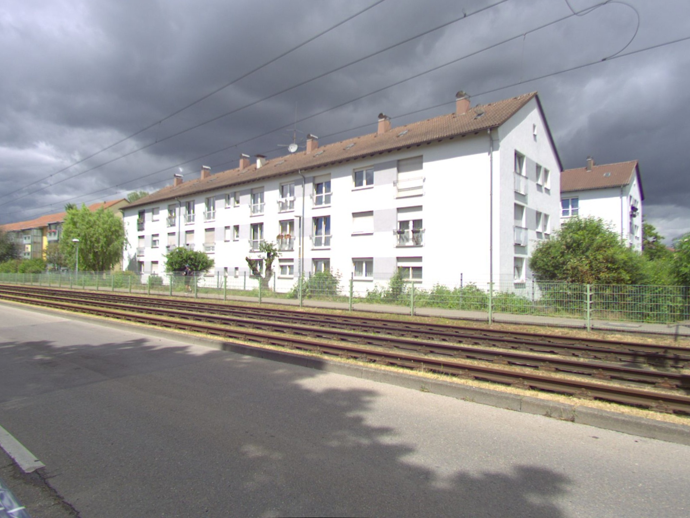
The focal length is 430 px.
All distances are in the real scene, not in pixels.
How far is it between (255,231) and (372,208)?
1182 centimetres

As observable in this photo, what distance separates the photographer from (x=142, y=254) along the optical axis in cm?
4585

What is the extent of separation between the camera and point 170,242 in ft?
138

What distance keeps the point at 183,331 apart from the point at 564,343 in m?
9.41

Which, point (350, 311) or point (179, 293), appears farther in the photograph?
point (179, 293)

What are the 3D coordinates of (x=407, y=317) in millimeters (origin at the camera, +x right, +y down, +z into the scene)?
(1982, 1834, 13934)

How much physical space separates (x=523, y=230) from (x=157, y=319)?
18733mm

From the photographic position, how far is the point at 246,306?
18650 millimetres

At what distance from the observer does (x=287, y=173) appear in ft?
99.6

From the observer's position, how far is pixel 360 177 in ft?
89.9

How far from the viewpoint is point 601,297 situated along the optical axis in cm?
1421

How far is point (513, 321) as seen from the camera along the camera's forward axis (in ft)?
40.0

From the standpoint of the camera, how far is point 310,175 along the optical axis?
96.9 ft

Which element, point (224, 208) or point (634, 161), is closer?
point (224, 208)

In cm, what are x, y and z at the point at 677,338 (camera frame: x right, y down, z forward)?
(741, 172, 1003)

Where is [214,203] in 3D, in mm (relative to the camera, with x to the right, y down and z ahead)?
(-12265, -5086, 39760)

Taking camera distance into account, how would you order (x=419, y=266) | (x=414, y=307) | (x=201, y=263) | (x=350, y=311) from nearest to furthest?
1. (x=350, y=311)
2. (x=414, y=307)
3. (x=419, y=266)
4. (x=201, y=263)

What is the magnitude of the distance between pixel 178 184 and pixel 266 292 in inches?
1345

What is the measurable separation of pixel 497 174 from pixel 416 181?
14.8 ft

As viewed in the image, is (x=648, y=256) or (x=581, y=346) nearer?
(x=581, y=346)

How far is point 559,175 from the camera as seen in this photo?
97.3 feet

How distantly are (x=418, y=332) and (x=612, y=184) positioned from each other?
1719 inches

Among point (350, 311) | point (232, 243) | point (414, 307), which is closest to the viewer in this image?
point (350, 311)
